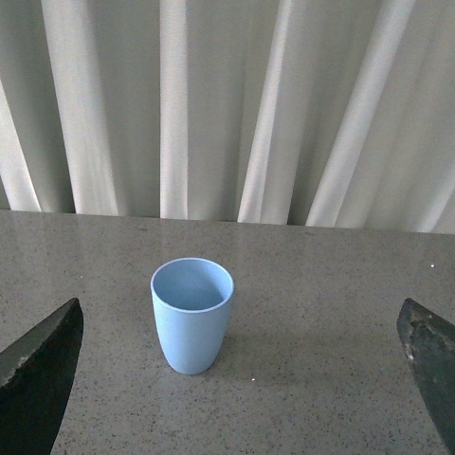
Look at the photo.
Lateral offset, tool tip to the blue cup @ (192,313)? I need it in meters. 0.016 meters to the left
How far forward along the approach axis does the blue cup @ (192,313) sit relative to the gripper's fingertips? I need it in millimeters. around 171 millimeters
